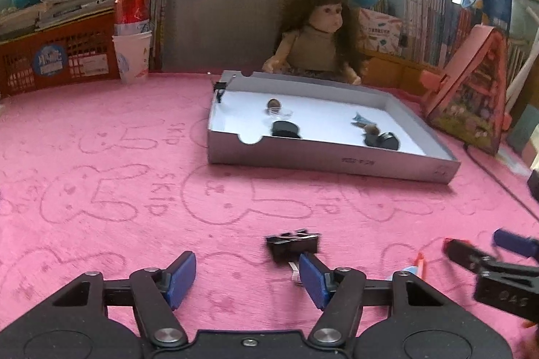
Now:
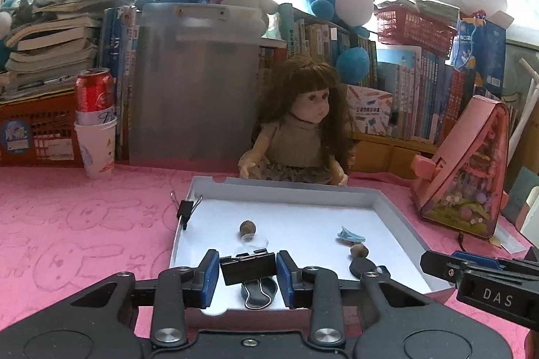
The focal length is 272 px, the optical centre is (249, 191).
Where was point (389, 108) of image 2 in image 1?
[399, 31]
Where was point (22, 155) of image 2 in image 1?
[56, 76]
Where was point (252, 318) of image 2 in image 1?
[283, 151]
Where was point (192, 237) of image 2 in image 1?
[226, 110]
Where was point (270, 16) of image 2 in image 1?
out of view
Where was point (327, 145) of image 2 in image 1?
[342, 53]
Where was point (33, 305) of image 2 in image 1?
[78, 166]
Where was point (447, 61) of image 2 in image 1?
out of view
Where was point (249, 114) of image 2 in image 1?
[271, 28]
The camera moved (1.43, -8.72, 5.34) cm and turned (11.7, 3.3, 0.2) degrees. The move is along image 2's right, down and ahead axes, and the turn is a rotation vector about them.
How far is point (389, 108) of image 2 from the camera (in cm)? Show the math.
In image 1: (399, 31)
Lens distortion: too large to triangulate
Depth ≈ 51.5 cm
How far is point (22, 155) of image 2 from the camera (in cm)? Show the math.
In image 1: (56, 76)
Lens distortion: too large to triangulate
Depth ≈ 42.2 cm
